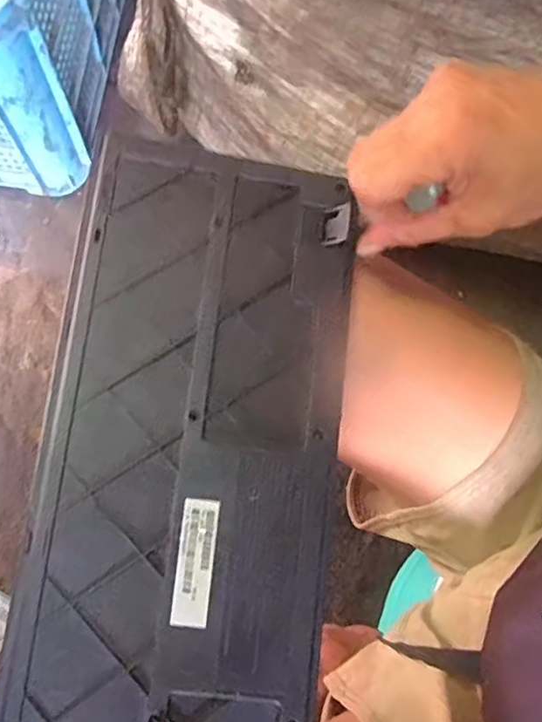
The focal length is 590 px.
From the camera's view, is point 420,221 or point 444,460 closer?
point 420,221

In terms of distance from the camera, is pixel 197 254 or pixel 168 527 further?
pixel 197 254

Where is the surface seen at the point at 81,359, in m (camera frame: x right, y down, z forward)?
(-0.097, 0.001, 0.298)

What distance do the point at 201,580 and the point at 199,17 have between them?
2.051ft

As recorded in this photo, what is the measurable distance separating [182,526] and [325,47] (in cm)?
47.6

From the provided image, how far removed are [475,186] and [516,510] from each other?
0.774 feet

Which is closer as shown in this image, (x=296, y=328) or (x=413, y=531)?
(x=296, y=328)

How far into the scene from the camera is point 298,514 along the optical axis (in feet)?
0.972

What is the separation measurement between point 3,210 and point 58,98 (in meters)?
0.190

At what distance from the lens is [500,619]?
36.2 centimetres

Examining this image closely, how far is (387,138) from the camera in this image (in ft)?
0.993

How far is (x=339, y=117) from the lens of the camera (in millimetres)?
648

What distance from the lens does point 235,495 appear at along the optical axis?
0.960 feet

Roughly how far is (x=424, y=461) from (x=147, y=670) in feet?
0.768

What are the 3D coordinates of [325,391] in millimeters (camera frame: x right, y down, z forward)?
(29, 19, 321)

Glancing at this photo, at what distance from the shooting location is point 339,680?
48.9cm

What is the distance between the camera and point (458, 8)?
0.472 meters

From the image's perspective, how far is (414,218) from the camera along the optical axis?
321 millimetres

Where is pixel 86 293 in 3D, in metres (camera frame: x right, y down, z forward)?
(-0.096, -0.033, 0.306)

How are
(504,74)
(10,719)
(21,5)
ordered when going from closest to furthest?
1. (10,719)
2. (504,74)
3. (21,5)

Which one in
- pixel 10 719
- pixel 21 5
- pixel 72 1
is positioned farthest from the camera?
pixel 72 1

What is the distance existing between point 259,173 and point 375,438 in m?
0.184

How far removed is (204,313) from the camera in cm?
31.7
